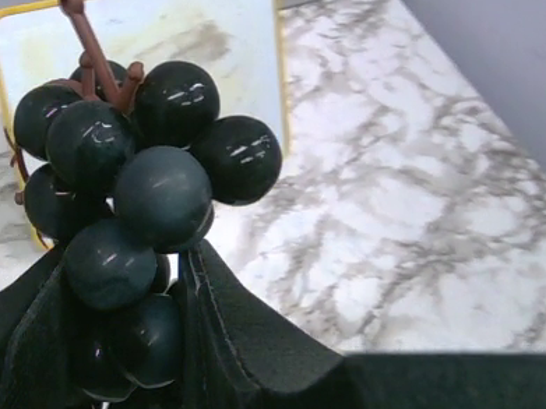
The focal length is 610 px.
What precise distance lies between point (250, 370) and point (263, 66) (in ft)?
1.88

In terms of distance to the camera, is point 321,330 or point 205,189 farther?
point 321,330

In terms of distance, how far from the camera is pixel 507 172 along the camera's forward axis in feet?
2.84

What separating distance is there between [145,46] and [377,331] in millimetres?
372

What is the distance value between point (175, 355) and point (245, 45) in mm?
510

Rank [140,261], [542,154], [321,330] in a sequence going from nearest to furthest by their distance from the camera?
[140,261] < [321,330] < [542,154]

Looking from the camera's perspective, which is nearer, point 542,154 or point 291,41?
point 291,41

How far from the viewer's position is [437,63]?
3.012ft

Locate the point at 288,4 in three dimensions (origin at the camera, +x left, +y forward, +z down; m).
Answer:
(-0.019, 0.850, -0.279)

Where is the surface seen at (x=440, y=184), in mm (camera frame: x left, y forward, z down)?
(-202, 800, -26)

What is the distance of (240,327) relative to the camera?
0.295 feet

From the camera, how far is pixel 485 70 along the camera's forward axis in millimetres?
947

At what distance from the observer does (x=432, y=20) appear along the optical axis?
3.198 feet

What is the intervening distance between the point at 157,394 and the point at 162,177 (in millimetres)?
56

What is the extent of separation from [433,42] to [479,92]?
0.327 feet

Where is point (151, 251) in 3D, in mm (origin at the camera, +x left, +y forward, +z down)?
(25, 123, 10)

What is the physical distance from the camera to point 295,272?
25.49 inches

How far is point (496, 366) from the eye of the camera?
0.04 metres

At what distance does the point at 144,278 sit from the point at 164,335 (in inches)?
0.49

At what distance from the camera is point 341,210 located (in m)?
0.71

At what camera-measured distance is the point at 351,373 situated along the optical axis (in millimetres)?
36

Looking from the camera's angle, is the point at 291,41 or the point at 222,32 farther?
the point at 291,41

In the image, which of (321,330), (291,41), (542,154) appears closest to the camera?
(321,330)
